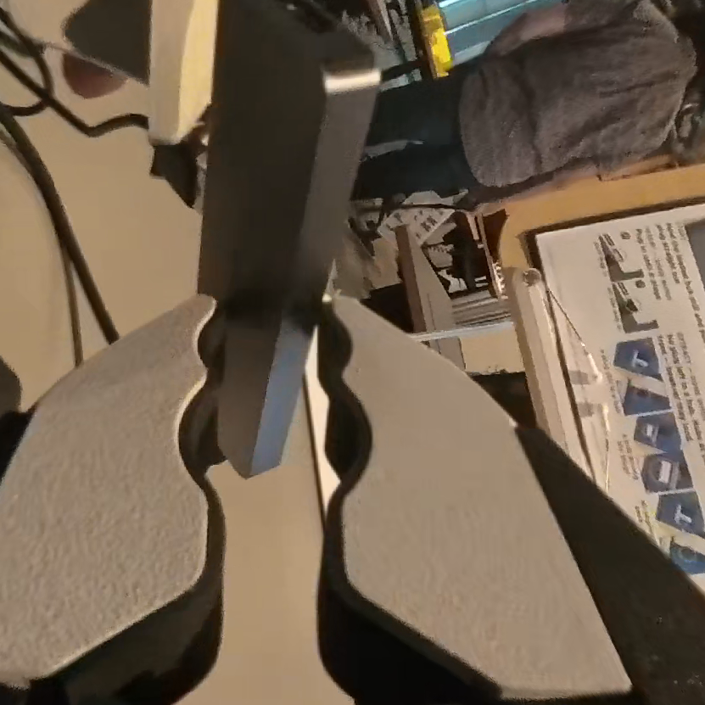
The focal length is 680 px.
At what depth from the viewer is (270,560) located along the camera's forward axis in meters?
0.355

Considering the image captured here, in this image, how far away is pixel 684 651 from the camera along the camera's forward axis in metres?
0.069

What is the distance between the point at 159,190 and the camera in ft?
1.058

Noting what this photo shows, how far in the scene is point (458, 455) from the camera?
8.9cm

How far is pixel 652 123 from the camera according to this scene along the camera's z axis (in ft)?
6.362

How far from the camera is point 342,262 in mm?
3633

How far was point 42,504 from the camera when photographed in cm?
7.4

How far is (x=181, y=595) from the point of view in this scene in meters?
0.067
